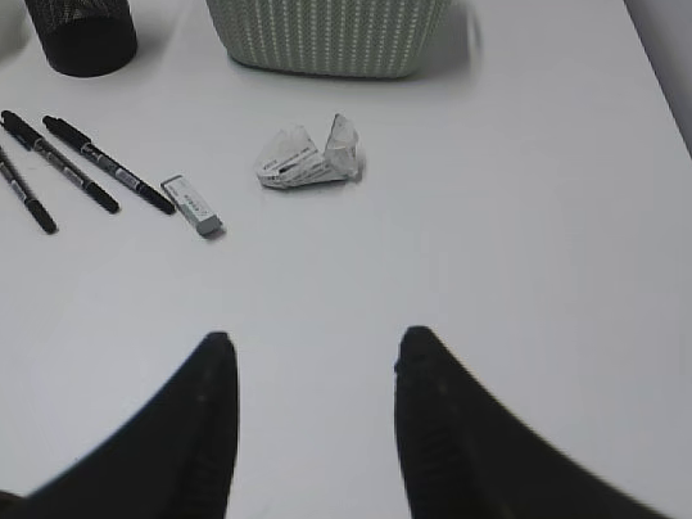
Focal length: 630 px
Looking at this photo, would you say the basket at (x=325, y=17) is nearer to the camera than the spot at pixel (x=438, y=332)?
No.
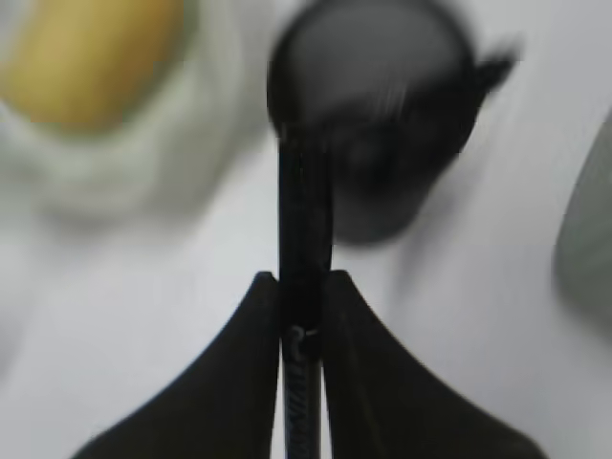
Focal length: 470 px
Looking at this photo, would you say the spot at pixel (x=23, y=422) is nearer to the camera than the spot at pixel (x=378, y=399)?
No.
